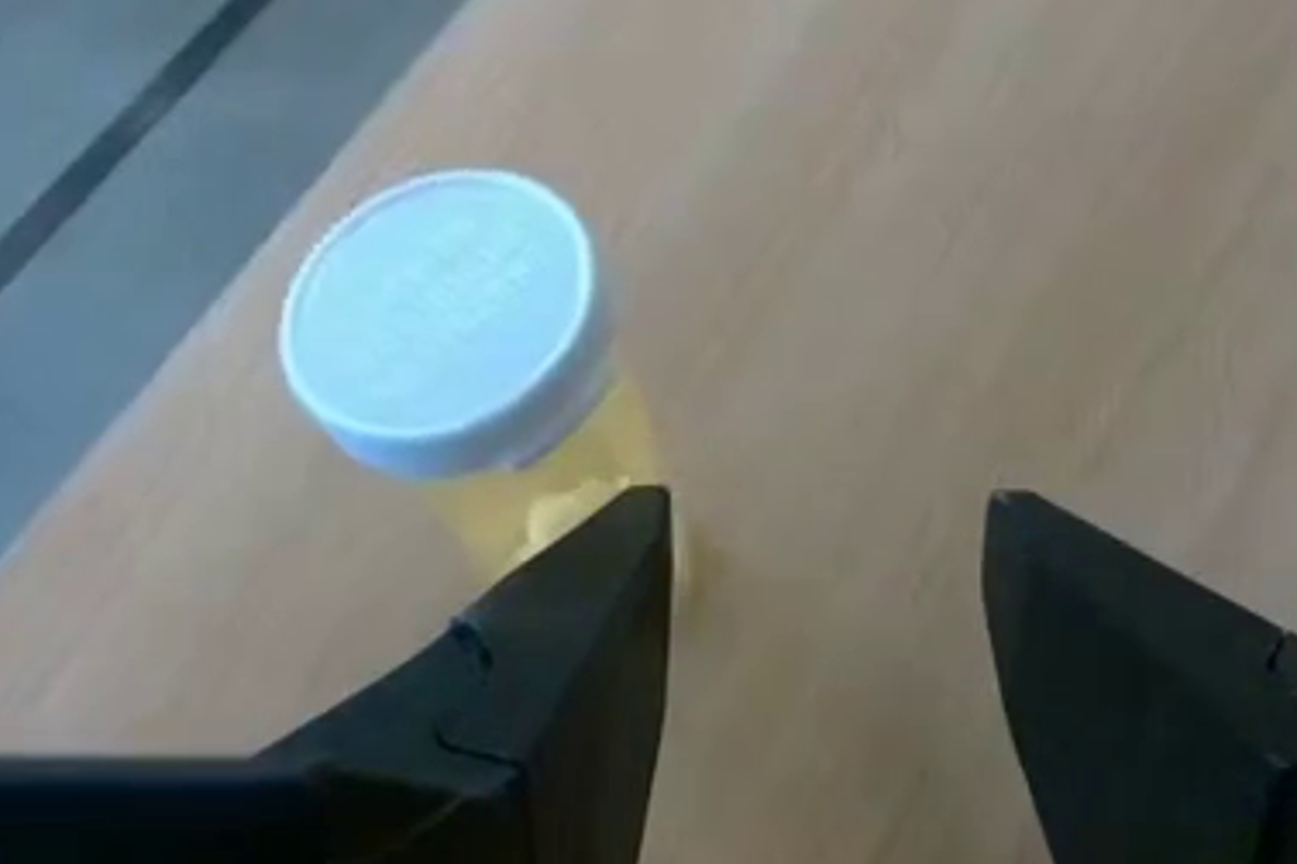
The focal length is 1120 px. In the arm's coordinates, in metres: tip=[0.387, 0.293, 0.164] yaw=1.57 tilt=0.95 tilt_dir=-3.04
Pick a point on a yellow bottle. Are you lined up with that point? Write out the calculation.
Yellow bottle: at (448, 359)
Going straight down, the gripper lands at: (867, 643)
Offset right in the picture ≈ -0.028 m
Offset up in the picture ≈ 0.002 m
Picture right, in the arm's axes = (cos(yaw), sin(yaw)) = (cos(1.57), sin(1.57)) = (0.001, 1.000)
Picture up, in the arm's axes = (-sin(yaw), cos(yaw)) = (-1.000, 0.001)
Move = offset right * picture right + offset up * picture up = -0.028 * (0.001, 1.000) + 0.002 * (-1.000, 0.001) = (-0.002, -0.028) m
Target = tip + move = (0.387, 0.293) + (-0.002, -0.028) = (0.385, 0.265) m
Distance to move = sqrt((-0.002)^2 + (-0.028)^2) = 0.028 m
Lined up (within 0.02 m)? 0.028 >= 0.02, so no
